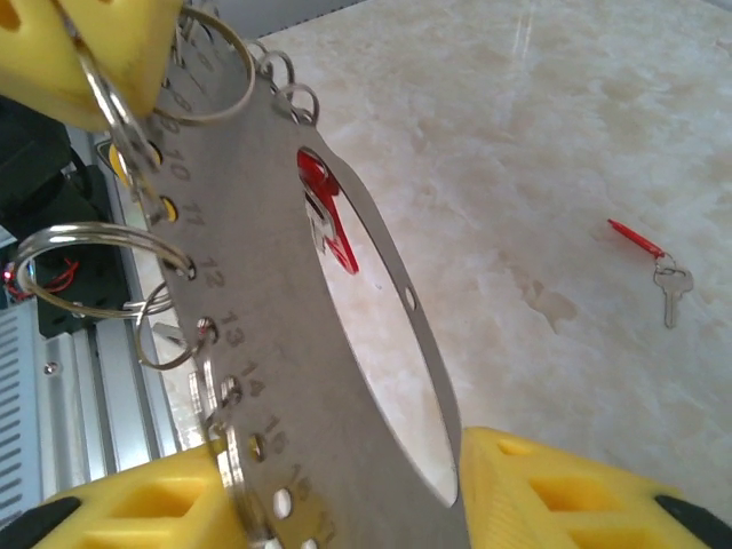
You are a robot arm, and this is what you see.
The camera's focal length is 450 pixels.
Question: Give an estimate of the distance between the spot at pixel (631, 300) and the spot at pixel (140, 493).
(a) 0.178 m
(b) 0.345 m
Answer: b

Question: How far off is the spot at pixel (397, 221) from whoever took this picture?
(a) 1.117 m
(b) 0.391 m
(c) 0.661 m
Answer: b

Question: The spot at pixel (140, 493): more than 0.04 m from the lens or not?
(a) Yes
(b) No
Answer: a

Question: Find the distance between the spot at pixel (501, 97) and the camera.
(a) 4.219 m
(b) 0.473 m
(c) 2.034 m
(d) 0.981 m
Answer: b

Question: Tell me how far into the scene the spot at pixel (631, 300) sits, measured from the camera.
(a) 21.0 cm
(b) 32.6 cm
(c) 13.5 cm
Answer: b

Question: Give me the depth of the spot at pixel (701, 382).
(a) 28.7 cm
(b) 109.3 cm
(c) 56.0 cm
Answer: a

